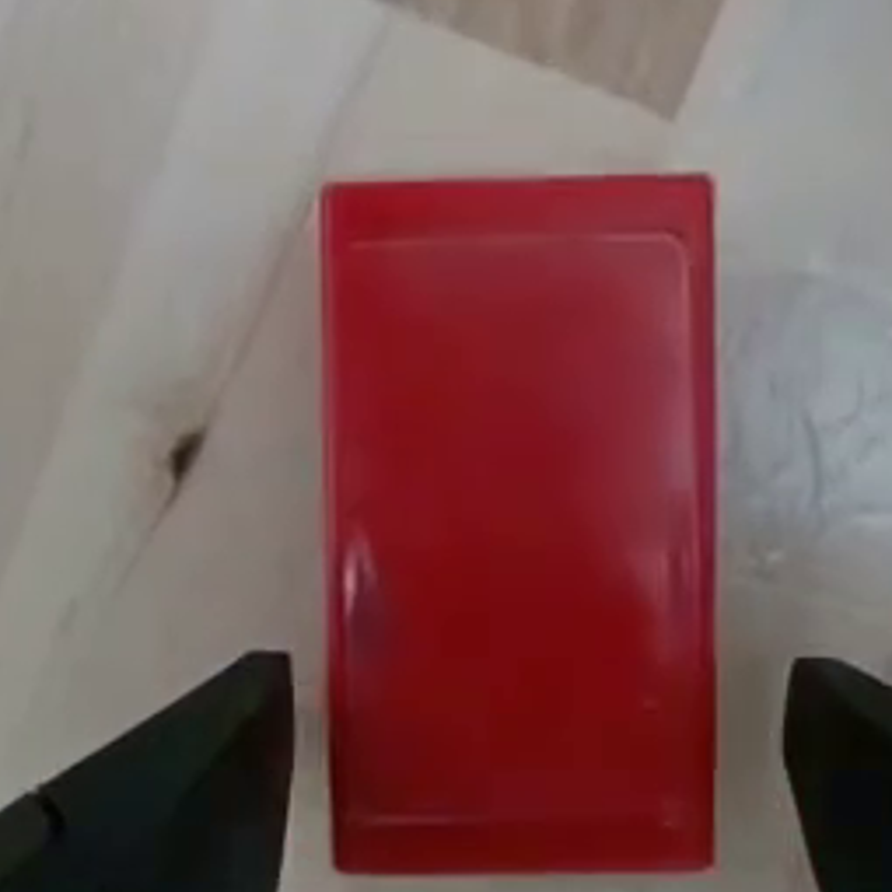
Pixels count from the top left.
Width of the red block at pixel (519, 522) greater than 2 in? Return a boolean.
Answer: False
